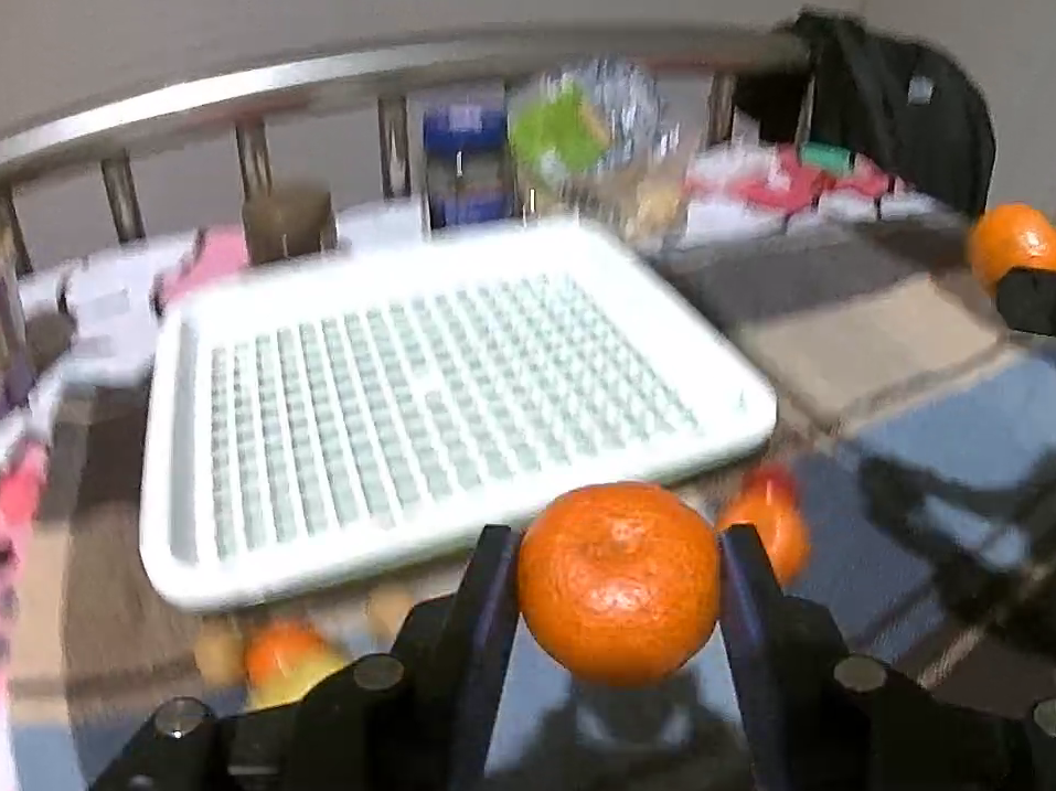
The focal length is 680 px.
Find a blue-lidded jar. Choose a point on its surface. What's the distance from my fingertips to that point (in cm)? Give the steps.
Where the fingertips would meet: at (614, 545), depth ~ 13.1 cm
Blue-lidded jar: at (469, 184), depth ~ 46.4 cm
Forward = object depth - fingertip depth = 46.4 - 13.1 = 33.3 cm
Right of the fingertips ~ -10.4 cm
Down from the fingertips ~ -16.6 cm
Straight-line distance = sqrt(forward**2 + right**2 + down**2) = sqrt(33.3**2 + (-10.4)**2 + (-16.6)**2) = 38.6 cm
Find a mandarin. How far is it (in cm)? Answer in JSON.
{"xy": [616, 567], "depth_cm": 10.1}
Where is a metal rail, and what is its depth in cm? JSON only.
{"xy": [383, 75], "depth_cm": 57.6}
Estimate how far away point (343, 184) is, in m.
1.587
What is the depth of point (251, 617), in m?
0.255
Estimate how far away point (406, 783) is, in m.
0.060
